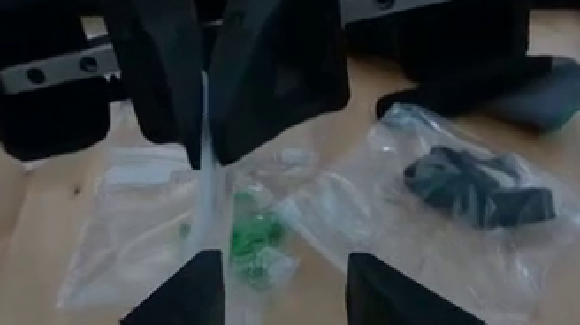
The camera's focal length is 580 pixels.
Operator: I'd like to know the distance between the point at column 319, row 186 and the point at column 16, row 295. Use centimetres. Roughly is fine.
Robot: 22 centimetres
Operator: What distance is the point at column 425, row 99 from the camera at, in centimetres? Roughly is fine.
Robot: 48 centimetres
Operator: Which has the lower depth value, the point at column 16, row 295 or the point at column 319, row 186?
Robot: the point at column 16, row 295
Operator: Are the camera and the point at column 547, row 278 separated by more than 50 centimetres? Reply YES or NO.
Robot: NO
